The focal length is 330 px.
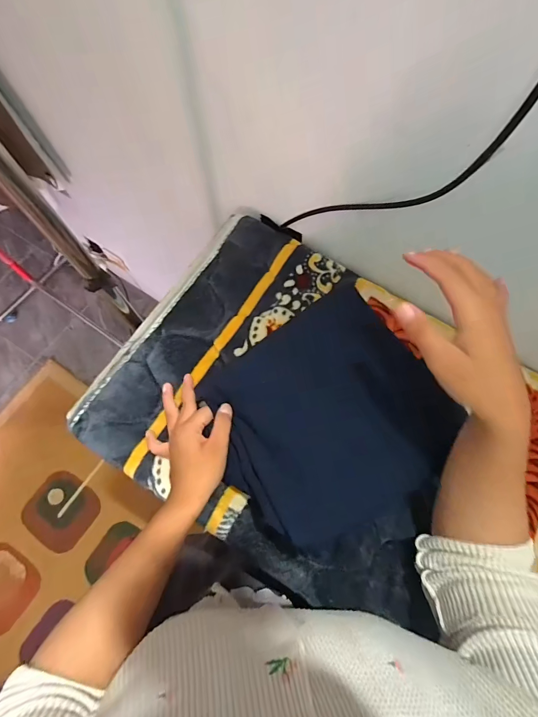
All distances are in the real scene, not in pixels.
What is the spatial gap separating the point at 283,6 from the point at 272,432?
1.344 feet

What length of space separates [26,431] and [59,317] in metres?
0.484

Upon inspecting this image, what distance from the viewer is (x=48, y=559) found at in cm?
116.8

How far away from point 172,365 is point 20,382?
1.270 metres

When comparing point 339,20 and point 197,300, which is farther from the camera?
point 197,300

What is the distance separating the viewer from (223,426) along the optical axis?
0.377 metres

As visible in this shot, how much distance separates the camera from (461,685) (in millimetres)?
226

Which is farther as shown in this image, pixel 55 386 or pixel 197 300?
pixel 55 386

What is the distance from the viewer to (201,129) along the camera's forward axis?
47.0cm

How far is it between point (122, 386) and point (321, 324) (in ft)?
0.882

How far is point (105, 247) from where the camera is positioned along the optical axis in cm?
120.1

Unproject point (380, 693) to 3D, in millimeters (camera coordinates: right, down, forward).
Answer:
(72, 217, 217)

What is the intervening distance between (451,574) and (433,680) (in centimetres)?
11.0

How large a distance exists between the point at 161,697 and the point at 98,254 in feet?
4.302

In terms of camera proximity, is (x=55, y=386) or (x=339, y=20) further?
(x=55, y=386)

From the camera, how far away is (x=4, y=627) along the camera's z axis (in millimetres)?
1086

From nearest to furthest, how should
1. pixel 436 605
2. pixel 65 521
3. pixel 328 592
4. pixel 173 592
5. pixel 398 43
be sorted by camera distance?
1. pixel 398 43
2. pixel 436 605
3. pixel 328 592
4. pixel 173 592
5. pixel 65 521

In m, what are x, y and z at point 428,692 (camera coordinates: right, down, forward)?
(0.105, 0.221, 0.220)

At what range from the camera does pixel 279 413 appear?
36.3 cm

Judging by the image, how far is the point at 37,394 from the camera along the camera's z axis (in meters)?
1.338

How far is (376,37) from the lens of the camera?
0.283 m

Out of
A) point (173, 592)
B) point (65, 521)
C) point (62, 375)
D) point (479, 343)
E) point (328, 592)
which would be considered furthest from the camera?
point (62, 375)

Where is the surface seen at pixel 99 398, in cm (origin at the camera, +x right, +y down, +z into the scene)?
(-21.9, 5.2, 43.7)
